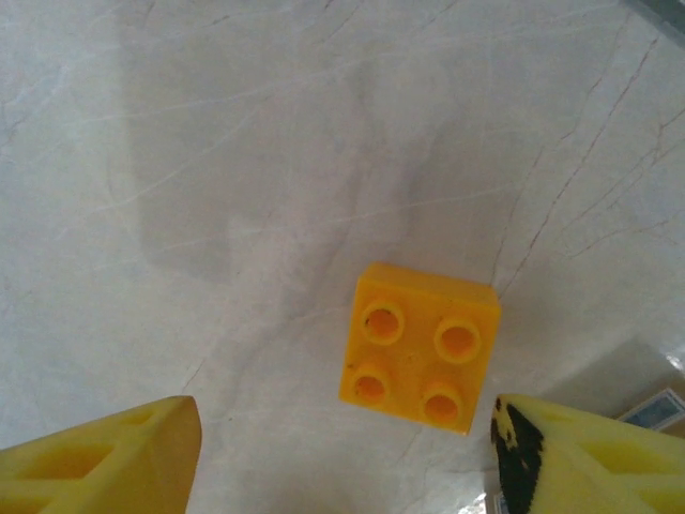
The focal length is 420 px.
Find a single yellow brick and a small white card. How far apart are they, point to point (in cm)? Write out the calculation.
Single yellow brick: pixel (420, 347), depth ≈ 9.4 cm
Small white card: pixel (653, 406), depth ≈ 10.1 cm
Gap in the image plane ≈ 6.0 cm
Depth gap = 10.1 - 9.4 = 0.7 cm
Distance = sqrt(gap in the image plane^2 + depth gap^2) = sqrt(6.0^2 + 0.7^2) = 6.0 cm
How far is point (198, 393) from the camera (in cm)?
13.6
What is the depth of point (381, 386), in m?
0.099
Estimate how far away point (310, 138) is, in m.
0.110
